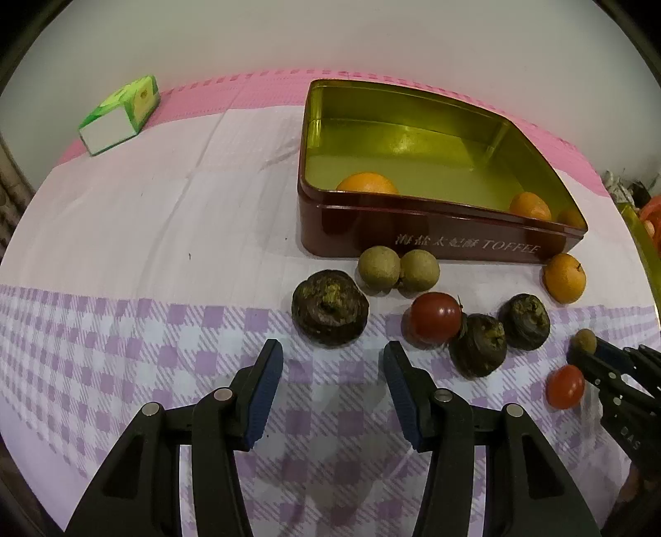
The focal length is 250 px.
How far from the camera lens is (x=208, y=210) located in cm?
16.6

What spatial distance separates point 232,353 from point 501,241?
0.574 feet

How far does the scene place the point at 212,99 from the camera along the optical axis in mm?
264

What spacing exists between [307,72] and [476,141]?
28.0 cm

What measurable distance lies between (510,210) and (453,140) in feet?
0.39

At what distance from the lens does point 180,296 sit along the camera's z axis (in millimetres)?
135

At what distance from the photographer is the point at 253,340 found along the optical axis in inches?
5.03

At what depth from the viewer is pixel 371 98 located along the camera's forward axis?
206mm

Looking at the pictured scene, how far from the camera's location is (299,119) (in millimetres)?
229

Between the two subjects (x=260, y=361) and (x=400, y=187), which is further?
(x=400, y=187)

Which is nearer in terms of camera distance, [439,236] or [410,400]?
[410,400]

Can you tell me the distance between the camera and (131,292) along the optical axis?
134 millimetres

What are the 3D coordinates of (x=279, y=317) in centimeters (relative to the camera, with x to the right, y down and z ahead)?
(-2.7, 1.9, 13.4)

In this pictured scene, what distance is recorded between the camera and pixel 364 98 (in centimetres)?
20.7

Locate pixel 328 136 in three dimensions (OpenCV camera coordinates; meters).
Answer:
(-0.002, -0.138, 0.215)

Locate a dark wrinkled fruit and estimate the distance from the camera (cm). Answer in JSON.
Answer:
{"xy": [329, 307], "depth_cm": 11.5}

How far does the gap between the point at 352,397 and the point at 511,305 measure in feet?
0.37

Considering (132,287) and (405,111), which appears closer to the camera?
(132,287)
